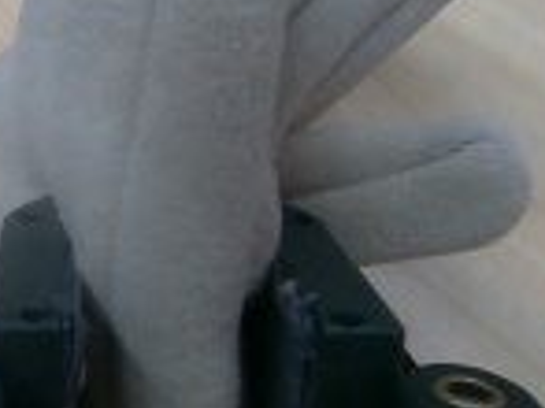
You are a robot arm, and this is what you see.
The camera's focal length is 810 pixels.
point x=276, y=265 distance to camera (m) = 0.091
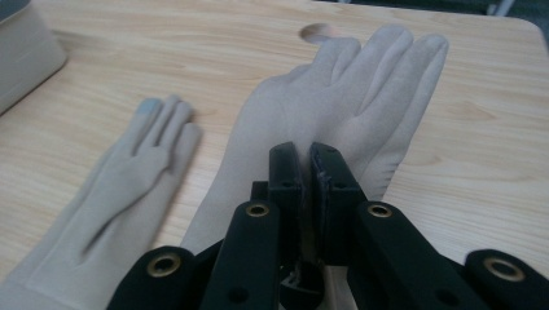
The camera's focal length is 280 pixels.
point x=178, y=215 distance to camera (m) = 0.222
